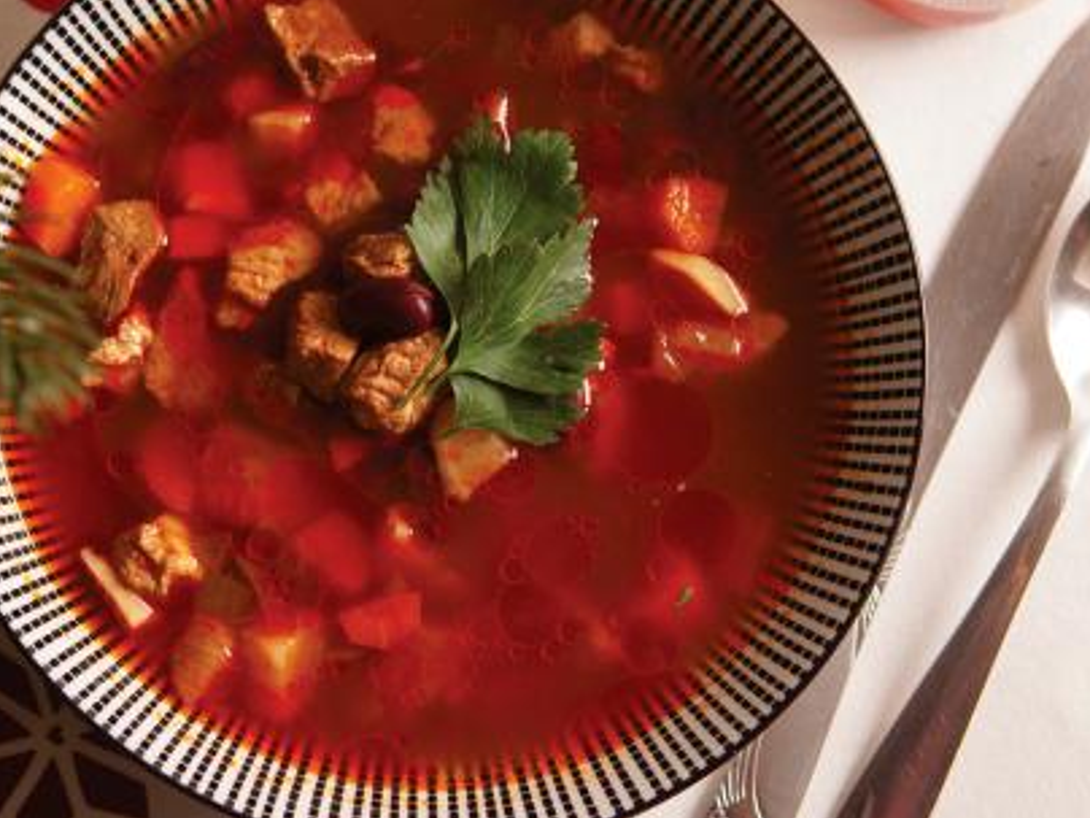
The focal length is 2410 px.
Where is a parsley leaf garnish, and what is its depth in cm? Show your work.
Pixel: (511, 279)
Endpoints: (486, 120), (527, 441)
Apparent span = √((527 − 486)² + (441 − 120)²) = 324 px
True span ≈ 6.4 cm
Distance from the camera = focal length × true span / apparent span = 2410 × 6.4 / 324 = 47.6 cm
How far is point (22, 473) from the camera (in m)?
0.489
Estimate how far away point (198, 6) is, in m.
0.500
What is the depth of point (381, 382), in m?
0.478
